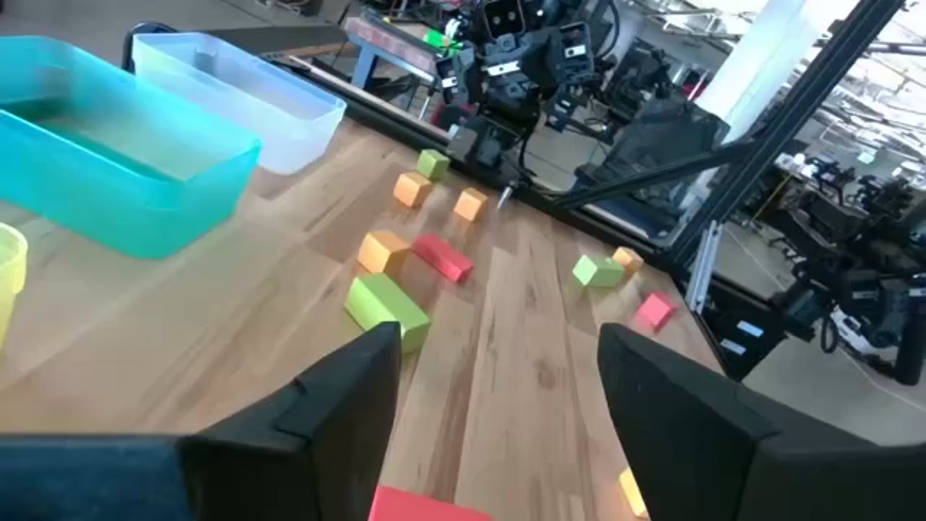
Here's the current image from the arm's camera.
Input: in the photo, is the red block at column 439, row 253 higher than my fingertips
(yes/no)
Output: Yes
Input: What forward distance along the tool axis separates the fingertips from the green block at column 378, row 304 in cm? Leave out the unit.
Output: 20.9
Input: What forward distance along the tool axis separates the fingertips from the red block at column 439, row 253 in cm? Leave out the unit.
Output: 34.5
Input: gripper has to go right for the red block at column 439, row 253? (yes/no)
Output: No
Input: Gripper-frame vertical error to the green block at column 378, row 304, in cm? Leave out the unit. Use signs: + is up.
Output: -8.6
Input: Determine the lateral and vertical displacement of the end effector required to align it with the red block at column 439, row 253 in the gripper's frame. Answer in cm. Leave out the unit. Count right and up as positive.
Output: -3.8, -9.3
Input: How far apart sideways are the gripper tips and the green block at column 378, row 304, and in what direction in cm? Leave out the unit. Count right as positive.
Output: -7.4
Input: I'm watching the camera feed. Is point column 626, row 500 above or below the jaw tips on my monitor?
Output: Below
